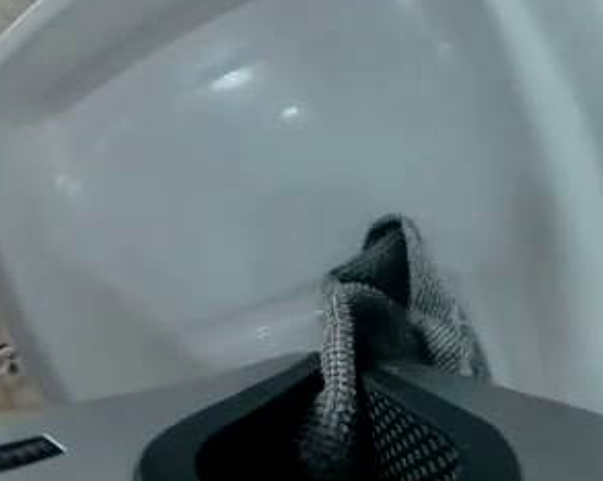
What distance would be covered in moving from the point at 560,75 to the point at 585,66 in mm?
11

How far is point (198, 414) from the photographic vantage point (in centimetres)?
7.3

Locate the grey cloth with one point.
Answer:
(369, 325)

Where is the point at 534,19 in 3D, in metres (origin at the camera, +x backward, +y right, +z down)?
(-0.073, 0.081, -0.075)

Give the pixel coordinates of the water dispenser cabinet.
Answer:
(215, 142)

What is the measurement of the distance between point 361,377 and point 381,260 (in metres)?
0.044

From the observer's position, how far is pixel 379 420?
3.33 inches

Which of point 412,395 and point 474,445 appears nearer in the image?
point 474,445

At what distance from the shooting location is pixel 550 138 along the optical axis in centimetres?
8.7

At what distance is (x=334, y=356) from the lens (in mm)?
99

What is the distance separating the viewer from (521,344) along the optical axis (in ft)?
0.378

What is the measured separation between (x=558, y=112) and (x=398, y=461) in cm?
12.5

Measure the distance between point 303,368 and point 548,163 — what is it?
4.42 inches

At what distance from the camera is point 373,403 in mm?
87

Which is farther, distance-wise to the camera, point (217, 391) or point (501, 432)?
point (217, 391)

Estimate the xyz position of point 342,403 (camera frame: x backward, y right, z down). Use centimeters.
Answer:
(-8.9, 1.1, 4.9)

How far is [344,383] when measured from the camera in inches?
3.64

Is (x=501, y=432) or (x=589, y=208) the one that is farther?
(x=589, y=208)

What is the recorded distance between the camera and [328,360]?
98 millimetres
